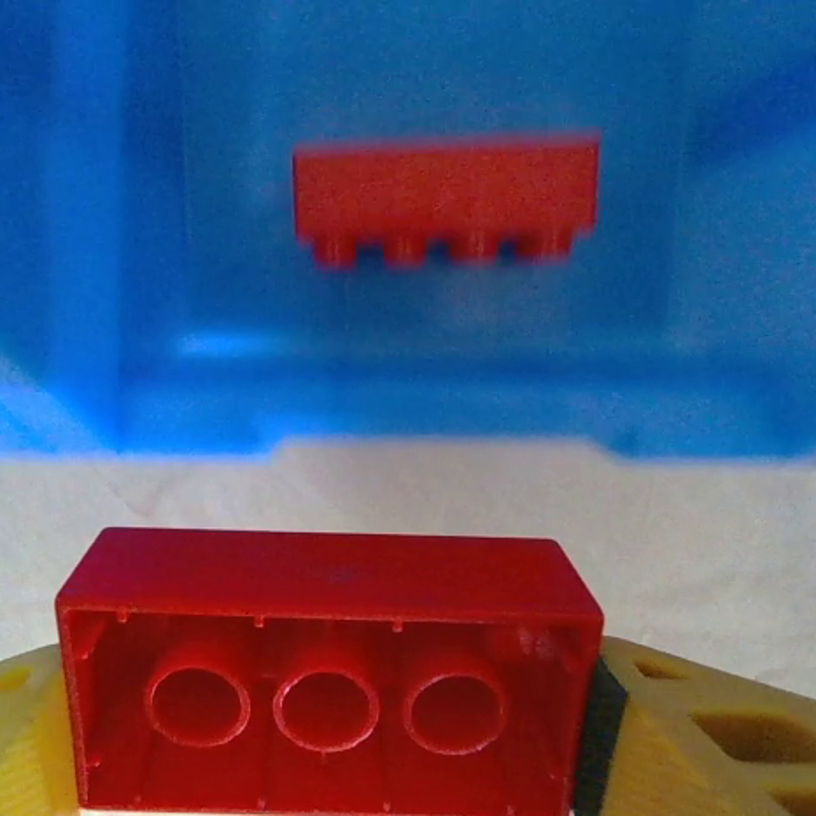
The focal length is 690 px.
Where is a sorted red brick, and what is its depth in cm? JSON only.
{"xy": [447, 196], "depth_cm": 14.4}
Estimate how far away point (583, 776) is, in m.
0.090
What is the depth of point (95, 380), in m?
0.128
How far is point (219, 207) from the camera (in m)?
0.178
